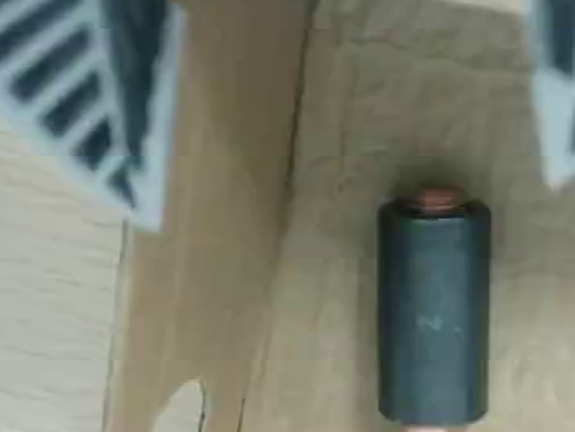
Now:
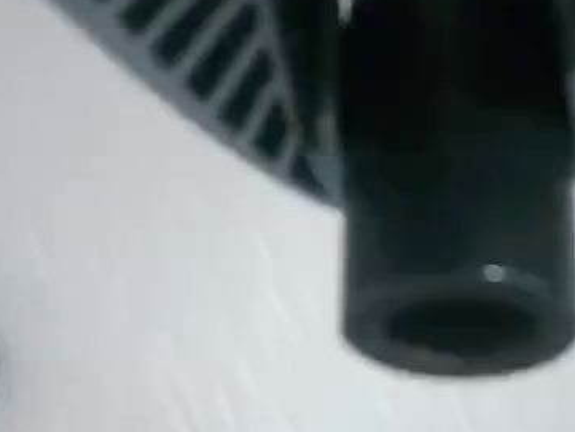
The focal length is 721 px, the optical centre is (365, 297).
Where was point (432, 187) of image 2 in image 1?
moved
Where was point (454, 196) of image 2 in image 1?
moved
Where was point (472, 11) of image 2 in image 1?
moved
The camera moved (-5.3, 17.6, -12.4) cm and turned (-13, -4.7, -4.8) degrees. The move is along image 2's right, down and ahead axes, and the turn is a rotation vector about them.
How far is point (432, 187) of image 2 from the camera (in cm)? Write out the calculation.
In image 1: it moved, so can't triangulate
Estimated depth ≈ 8.0 cm
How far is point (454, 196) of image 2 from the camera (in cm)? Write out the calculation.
In image 1: it moved, so can't triangulate
Estimated depth ≈ 7.9 cm
